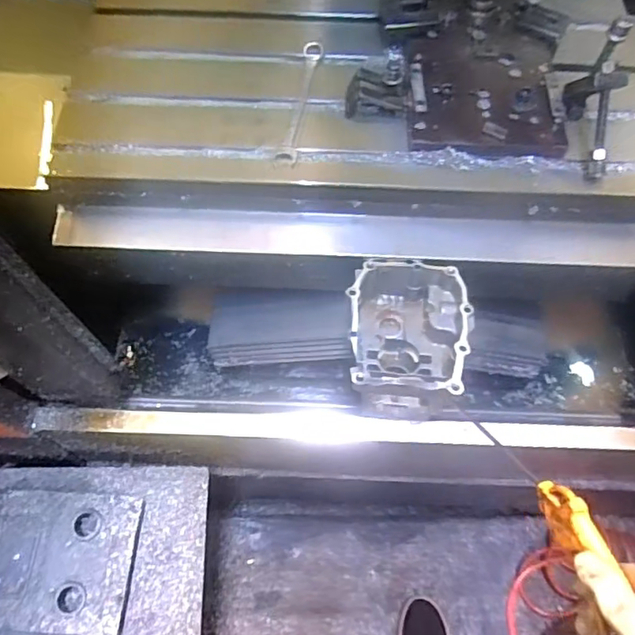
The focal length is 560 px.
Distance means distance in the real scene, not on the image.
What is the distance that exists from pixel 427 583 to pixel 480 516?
0.650 ft

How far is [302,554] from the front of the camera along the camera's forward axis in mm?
1312

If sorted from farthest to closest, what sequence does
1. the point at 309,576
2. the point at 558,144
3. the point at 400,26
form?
the point at 309,576, the point at 400,26, the point at 558,144

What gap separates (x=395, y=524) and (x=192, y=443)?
22.41 inches

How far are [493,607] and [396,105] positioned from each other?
1104 mm

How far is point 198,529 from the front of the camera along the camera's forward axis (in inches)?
37.96

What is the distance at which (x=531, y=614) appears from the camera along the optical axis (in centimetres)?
122.4

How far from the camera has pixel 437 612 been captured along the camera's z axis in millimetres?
1227

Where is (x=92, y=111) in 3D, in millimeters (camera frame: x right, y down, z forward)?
(-371, -338, 913)

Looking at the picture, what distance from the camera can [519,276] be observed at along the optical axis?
3.489 ft

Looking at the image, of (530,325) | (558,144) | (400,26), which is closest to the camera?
(558,144)

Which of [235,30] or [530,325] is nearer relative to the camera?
[235,30]

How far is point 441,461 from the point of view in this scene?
1113 mm

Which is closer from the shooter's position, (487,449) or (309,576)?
(487,449)

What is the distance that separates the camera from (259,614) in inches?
49.60

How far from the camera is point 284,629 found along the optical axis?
4.107 feet

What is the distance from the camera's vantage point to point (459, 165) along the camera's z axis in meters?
0.863

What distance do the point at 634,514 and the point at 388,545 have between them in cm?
59.9

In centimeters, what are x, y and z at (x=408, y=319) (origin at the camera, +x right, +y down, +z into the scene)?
(15.3, 0.3, 93.2)

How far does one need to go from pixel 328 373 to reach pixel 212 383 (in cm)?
24.7

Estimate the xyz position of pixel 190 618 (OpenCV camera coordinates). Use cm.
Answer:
(-20.6, 48.9, 90.3)

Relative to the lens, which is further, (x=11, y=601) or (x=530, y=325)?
(x=530, y=325)

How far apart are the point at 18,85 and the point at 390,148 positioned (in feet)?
2.359
